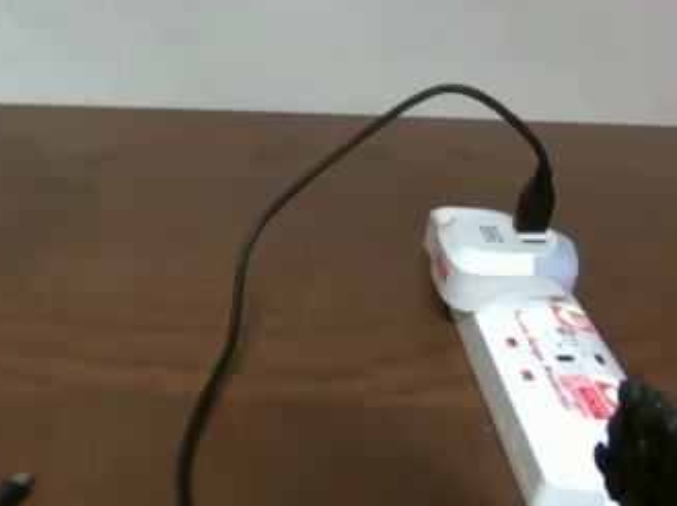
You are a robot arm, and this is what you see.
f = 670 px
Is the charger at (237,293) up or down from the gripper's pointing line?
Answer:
down
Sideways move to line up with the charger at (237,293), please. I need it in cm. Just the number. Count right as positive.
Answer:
-1.4
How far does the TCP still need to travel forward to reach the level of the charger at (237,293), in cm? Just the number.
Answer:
25.5
